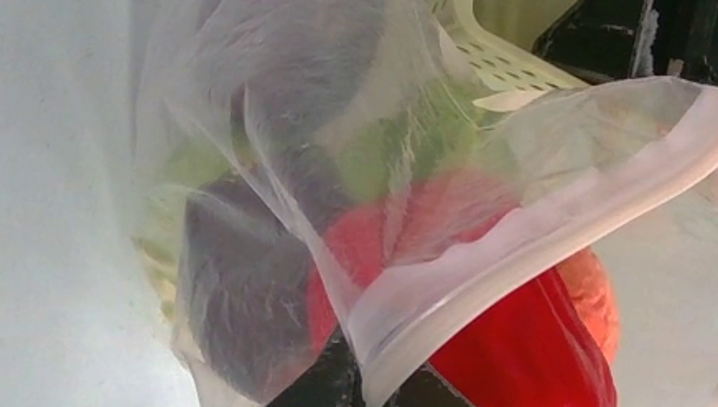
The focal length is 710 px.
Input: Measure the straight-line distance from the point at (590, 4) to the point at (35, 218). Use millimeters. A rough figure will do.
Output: approx. 281 mm
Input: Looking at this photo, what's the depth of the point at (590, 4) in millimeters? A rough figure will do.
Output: approx. 342 mm
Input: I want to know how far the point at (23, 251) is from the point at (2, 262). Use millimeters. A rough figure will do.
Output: approx. 11 mm
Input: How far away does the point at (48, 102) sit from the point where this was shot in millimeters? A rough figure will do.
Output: approx. 330 mm
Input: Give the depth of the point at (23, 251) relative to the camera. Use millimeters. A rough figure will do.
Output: approx. 331 mm
